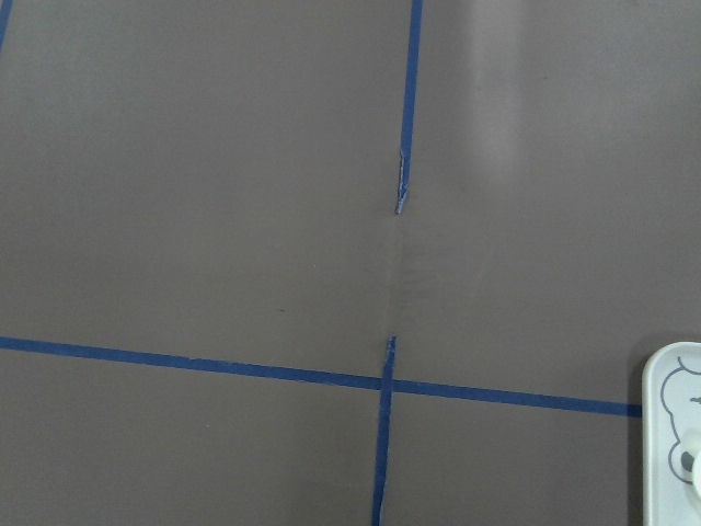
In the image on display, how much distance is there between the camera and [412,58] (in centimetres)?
47.0

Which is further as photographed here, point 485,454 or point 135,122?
point 135,122

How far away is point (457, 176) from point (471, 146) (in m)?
0.031

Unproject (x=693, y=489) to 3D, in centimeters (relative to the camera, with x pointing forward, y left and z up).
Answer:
(39.5, -26.8, -17.5)

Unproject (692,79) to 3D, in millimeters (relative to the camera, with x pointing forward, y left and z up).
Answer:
(454, -307, 167)

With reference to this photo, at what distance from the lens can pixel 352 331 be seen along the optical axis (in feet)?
1.414

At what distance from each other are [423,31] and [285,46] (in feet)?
0.425

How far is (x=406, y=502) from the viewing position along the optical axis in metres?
0.407

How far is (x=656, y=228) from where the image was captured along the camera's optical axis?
1.422ft

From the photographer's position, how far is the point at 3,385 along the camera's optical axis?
17.19 inches

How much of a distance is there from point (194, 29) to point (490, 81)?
0.283m

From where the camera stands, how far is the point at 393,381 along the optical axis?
42.3cm

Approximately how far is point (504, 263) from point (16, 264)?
1.410 ft

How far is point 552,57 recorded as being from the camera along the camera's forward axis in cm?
46.4

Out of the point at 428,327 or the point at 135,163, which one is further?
the point at 135,163

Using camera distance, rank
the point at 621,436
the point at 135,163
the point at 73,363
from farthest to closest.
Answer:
the point at 135,163, the point at 73,363, the point at 621,436

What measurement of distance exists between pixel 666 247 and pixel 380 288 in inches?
9.63

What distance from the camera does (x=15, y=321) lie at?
445 mm

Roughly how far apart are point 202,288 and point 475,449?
0.265 metres

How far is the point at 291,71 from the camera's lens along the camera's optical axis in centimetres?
47.4

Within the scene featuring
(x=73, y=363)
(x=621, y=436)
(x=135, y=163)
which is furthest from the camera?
(x=135, y=163)

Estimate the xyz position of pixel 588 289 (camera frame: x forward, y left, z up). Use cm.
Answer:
(42.8, -19.9, -2.0)
